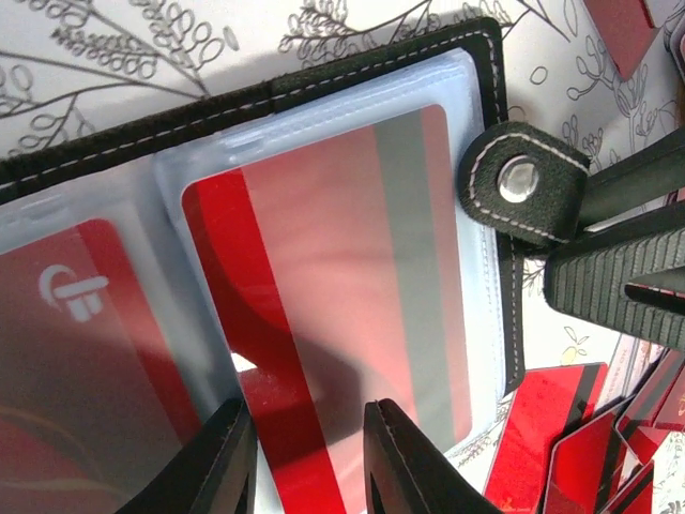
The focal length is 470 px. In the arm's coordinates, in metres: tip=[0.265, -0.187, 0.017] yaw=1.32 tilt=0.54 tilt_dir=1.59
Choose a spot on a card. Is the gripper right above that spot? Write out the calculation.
Card: pixel (23, 411)
Going straight down, the gripper lands at: (312, 423)
Gap right in the image ~ -0.050 m
Gap up in the image ~ 0.016 m
Image right, in the arm's axes = (cos(yaw), sin(yaw)) = (cos(1.32), sin(1.32)) = (0.248, 0.969)
Image up, in the arm's axes = (-sin(yaw), cos(yaw)) = (-0.969, 0.248)
Move = gap right * image right + gap up * image up = -0.050 * (0.248, 0.969) + 0.016 * (-0.969, 0.248) = (-0.028, -0.044) m
Goal = tip + move = (0.265, -0.187) + (-0.028, -0.044) = (0.237, -0.231) m
Distance to move = sqrt((-0.028)**2 + (-0.044)**2) = 0.052 m
Lined up (within 0.02 m)? 0.052 >= 0.02, so no
